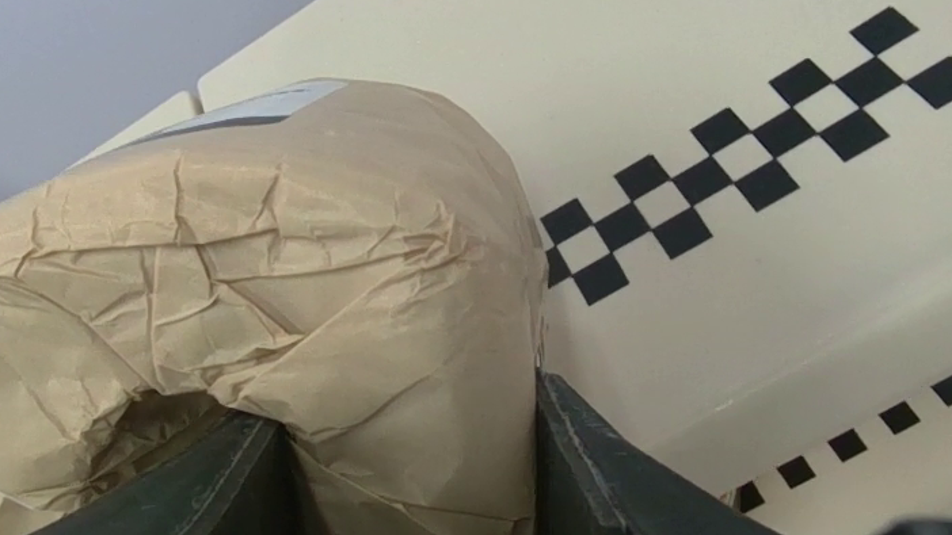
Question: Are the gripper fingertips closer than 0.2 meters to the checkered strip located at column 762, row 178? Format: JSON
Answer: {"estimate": true}

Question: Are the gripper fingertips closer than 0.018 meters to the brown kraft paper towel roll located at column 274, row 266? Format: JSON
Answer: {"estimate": false}

